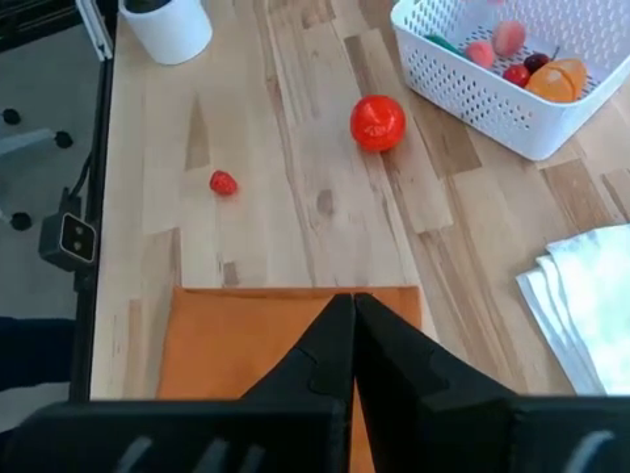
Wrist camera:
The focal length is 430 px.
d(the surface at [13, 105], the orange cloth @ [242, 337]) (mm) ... 2322
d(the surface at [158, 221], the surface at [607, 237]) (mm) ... 421
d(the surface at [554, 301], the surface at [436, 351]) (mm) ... 305
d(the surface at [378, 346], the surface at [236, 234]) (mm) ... 365
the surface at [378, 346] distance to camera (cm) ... 7.6
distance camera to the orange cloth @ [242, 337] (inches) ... 14.5
